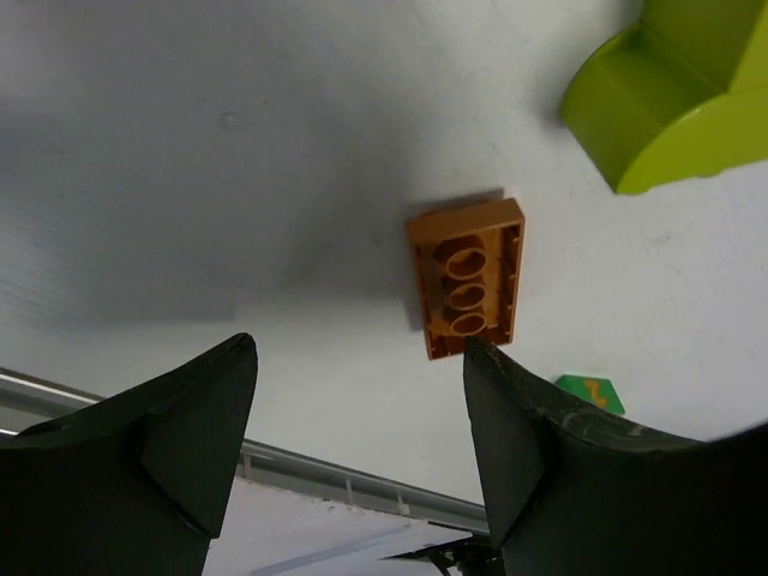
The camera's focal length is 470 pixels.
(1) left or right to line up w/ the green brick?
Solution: right
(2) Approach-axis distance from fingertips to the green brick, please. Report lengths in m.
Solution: 0.030 m
